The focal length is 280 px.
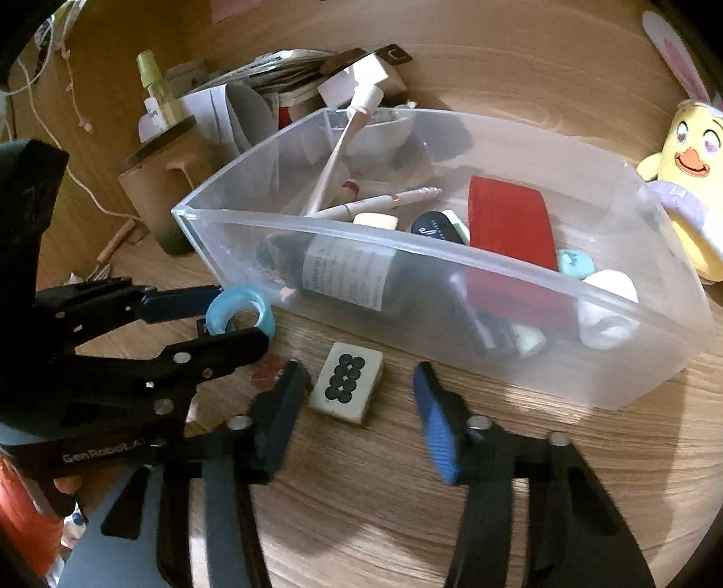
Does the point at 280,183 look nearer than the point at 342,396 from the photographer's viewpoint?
No

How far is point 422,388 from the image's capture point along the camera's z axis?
0.338ft

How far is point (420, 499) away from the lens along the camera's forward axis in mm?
93

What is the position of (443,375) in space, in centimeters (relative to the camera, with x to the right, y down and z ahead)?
(4.2, 3.6, 12.8)

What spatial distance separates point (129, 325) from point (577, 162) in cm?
39.0

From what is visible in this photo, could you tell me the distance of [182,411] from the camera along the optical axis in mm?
77

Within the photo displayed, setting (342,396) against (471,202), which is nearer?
(342,396)

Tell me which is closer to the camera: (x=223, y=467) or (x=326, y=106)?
(x=223, y=467)

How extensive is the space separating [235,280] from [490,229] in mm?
155

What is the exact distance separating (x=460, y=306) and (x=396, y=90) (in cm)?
27.1

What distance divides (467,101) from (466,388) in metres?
0.301

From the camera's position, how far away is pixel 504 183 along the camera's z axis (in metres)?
0.168

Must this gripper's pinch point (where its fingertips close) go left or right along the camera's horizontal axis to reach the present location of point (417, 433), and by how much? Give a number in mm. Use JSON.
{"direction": "right", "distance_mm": 26}

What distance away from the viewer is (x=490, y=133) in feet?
0.520

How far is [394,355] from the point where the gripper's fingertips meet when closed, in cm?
2.3

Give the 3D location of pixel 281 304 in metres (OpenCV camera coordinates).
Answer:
(-0.045, 0.002, 0.163)

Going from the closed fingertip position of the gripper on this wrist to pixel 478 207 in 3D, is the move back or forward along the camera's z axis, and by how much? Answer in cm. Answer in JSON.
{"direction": "forward", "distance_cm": 2.4}

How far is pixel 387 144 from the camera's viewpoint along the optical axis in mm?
207

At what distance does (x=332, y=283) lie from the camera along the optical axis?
0.116 meters

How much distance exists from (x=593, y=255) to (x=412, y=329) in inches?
6.63

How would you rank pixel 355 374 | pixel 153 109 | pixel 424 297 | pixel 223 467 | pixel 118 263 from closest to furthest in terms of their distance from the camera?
pixel 223 467
pixel 424 297
pixel 355 374
pixel 153 109
pixel 118 263

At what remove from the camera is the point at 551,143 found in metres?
0.138

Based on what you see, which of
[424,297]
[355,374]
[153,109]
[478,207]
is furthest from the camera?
[153,109]

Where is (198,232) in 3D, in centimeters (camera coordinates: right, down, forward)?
(-8.4, -3.6, 12.8)

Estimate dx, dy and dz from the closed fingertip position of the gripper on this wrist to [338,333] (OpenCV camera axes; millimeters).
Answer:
(-11, -19, 24)

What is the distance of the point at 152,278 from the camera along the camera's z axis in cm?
22.6

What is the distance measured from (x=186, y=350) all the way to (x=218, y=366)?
0.016 metres
